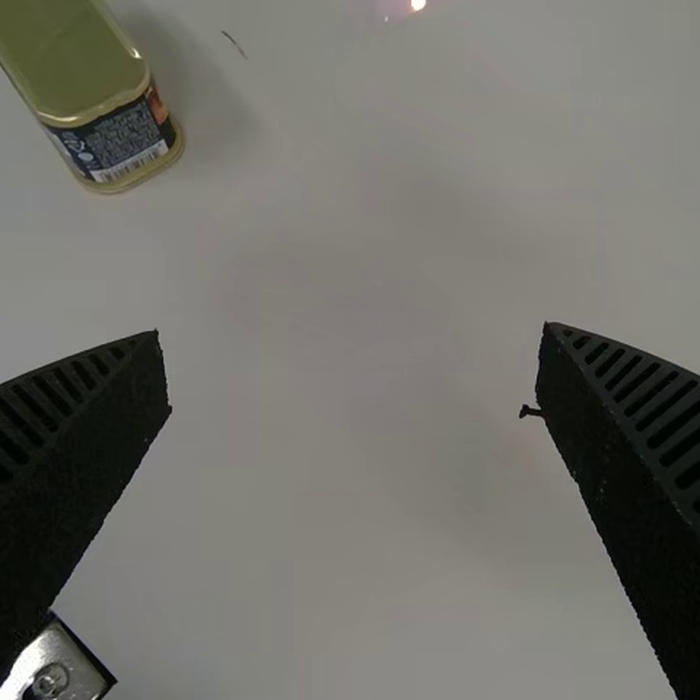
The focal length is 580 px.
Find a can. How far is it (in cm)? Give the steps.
Pixel: (63, 51)
Edges: (30, 106), (129, 40)
Apparent size = √((129 − 30)² + (106 − 40)²) = 119 px
Physical size ≈ 5.0 cm
Depth = focal length × physical size / apparent size = 580 × 5.0 / 119 = 24.4 cm
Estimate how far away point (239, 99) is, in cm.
29.6
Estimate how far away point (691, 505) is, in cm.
7.2
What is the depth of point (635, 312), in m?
0.28
